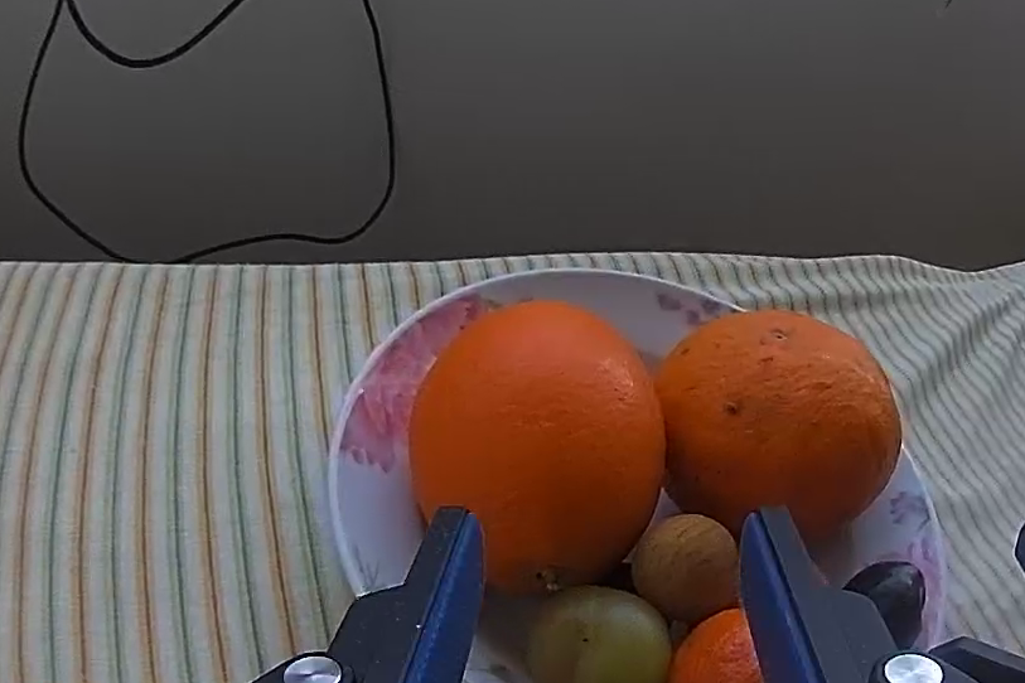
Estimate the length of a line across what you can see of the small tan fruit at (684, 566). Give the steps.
Real span ≈ 2.5 cm
Edges: (684, 514), (684, 623)
Apparent span = 623 − 514 = 109 px
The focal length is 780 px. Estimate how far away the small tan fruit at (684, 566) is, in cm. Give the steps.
Distance = focal length × real span ÷ apparent span = 780 × 2.5 ÷ 109 = 17.9 cm
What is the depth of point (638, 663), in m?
0.154
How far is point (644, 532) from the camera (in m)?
0.179
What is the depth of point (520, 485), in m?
0.169
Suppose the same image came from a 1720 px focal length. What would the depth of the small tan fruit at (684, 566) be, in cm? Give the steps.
Distance = focal length × real span ÷ apparent span = 1720 × 2.5 ÷ 109 = 39.4 cm
